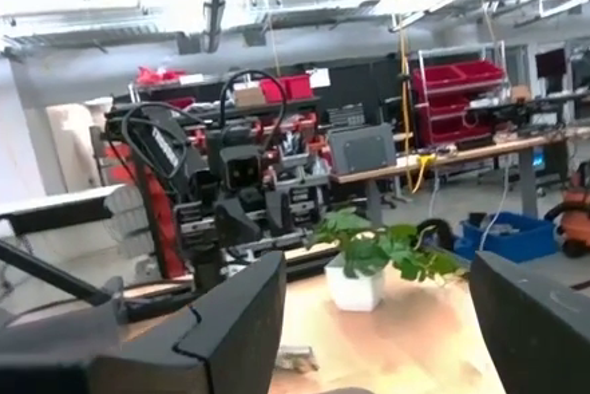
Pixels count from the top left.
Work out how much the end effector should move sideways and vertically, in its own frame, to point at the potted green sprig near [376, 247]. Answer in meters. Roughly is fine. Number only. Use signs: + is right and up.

0.04, -0.19

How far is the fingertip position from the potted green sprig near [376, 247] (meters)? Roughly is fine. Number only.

0.42

